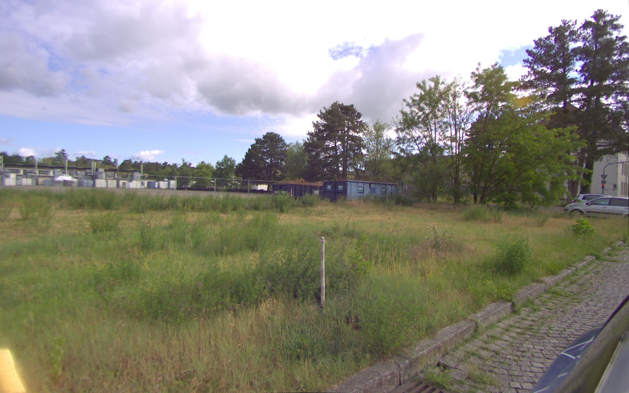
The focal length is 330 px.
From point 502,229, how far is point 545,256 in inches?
224

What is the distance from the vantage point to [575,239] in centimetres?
931

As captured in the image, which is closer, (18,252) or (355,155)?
(18,252)

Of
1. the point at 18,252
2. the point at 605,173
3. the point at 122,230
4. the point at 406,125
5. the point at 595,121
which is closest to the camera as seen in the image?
the point at 18,252

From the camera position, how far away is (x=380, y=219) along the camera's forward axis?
50.6 feet

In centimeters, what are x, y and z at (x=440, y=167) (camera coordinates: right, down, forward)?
(998, -189, 2498)

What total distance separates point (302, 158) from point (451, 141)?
52184 millimetres

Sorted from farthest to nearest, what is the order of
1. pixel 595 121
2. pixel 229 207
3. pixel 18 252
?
pixel 595 121 > pixel 229 207 > pixel 18 252

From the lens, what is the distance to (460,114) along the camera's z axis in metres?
22.1

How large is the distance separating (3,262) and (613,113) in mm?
45968

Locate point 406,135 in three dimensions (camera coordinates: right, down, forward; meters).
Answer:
(7.50, -4.36, 25.50)

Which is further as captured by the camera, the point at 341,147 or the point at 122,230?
the point at 341,147

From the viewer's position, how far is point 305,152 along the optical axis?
66599mm

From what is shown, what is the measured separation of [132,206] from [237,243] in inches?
358

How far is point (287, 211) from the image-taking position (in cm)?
1649

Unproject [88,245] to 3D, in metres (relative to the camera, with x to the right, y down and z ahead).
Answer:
(-4.49, 1.03, 6.59)

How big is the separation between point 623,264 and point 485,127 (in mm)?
16736

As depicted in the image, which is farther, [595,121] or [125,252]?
[595,121]

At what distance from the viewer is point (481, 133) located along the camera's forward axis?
22213 mm

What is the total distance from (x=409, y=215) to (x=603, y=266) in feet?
34.0

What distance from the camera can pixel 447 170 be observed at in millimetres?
24387

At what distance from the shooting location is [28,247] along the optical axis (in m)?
6.27

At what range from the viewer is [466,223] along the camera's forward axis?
1426 centimetres
